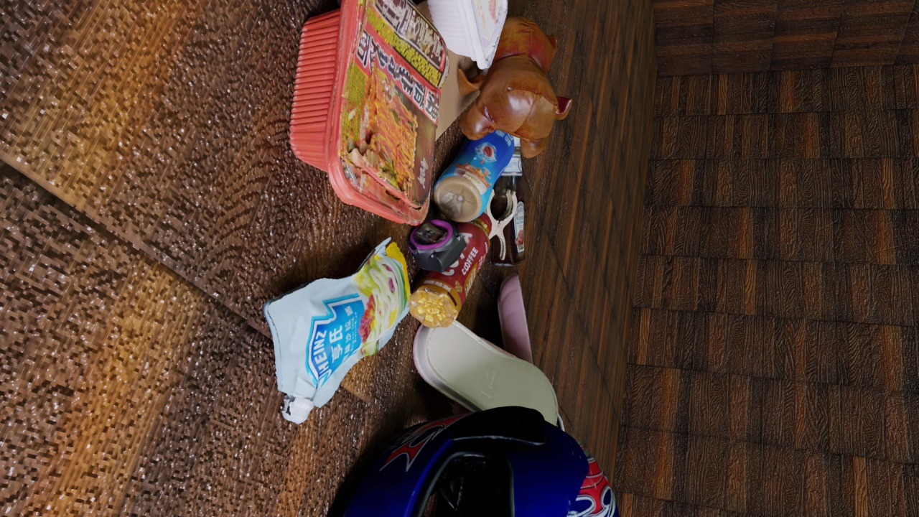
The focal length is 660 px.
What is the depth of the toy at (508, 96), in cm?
81.7
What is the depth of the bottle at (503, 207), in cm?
98.4
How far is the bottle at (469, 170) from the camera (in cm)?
83.8
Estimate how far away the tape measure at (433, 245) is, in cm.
71.5
